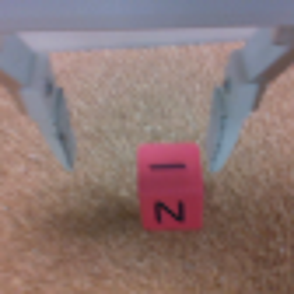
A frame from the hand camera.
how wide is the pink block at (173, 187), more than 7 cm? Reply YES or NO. NO.
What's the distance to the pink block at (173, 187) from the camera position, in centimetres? 19.7 cm.
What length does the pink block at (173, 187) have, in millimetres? 48 mm.
